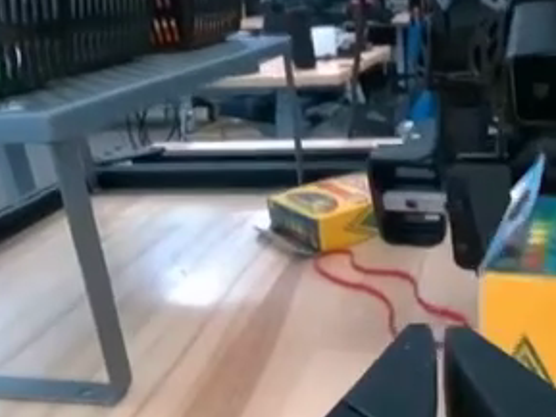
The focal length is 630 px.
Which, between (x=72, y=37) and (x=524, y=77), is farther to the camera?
(x=72, y=37)

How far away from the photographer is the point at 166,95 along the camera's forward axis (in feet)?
1.120

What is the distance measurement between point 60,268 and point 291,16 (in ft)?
5.311

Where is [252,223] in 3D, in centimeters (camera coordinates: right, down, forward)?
(-1.8, 1.3, 51.2)

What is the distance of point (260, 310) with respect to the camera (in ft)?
1.220

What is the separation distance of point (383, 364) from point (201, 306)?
12.22 inches

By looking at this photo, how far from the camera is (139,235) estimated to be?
51.9cm

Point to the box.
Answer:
(535, 273)

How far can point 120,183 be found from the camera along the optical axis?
64.0 cm

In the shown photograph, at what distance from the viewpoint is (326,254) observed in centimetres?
43.5

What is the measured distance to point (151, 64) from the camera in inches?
16.18

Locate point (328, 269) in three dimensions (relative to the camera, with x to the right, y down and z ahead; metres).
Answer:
(0.034, 0.041, 0.411)

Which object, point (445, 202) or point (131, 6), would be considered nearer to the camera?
point (445, 202)

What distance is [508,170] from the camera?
0.888ft

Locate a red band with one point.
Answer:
(401, 275)

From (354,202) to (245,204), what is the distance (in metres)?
0.137

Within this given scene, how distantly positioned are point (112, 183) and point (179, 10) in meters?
0.232

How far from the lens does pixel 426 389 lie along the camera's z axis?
7.6 centimetres

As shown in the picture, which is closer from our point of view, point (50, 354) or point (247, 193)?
point (50, 354)
